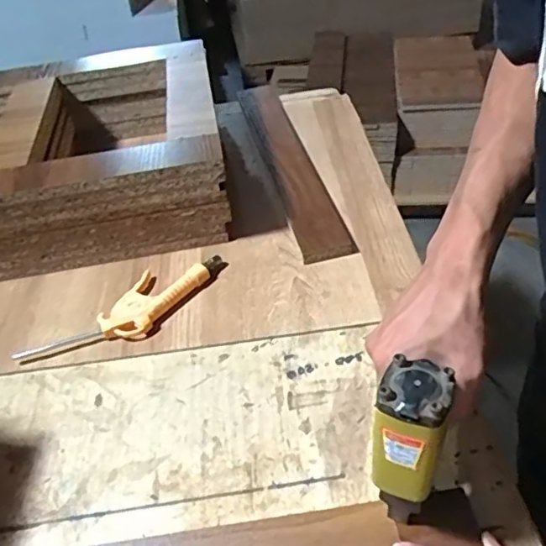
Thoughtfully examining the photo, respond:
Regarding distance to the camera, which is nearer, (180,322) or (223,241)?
(180,322)

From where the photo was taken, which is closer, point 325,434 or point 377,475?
point 377,475

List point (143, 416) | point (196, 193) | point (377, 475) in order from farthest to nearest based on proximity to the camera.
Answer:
point (196, 193)
point (143, 416)
point (377, 475)

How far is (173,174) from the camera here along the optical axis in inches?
26.06

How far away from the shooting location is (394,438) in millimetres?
360

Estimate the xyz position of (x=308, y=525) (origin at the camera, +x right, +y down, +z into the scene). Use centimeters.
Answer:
(2.7, 19.4, 44.4)

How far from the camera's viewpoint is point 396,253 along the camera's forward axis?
2.271 ft

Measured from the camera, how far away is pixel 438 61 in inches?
83.08

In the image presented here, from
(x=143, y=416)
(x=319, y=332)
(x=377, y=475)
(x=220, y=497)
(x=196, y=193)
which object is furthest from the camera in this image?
(x=196, y=193)

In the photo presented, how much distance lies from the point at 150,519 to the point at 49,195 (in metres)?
0.375

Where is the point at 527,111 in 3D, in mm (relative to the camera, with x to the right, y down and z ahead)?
(178, -113, 403)

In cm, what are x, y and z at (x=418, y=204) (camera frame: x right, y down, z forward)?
(51.6, -24.2, 204.0)

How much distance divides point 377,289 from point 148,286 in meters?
0.270

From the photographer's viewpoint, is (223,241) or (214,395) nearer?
(214,395)

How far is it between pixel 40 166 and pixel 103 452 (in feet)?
1.161

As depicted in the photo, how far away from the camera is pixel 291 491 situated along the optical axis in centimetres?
48.3

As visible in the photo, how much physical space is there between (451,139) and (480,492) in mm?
1718

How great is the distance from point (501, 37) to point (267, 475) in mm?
393

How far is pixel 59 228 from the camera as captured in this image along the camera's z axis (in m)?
0.690

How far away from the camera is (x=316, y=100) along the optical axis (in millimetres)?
1039

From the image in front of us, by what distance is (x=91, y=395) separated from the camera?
1.903 ft

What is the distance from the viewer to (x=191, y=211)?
0.706m

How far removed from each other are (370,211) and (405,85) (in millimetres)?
1432
